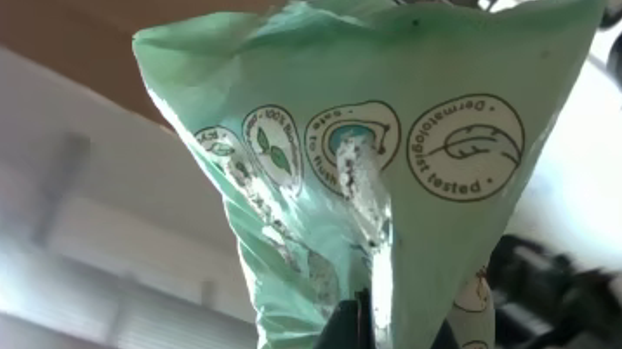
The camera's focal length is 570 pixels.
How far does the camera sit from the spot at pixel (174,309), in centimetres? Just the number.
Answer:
277.5
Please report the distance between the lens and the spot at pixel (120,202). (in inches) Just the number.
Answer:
100.3
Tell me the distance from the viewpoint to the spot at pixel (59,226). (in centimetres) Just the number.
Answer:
257.8
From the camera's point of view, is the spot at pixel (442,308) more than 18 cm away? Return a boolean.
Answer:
false
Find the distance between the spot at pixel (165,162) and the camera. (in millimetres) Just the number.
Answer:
2478
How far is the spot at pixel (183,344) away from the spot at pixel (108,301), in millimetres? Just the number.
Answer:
397
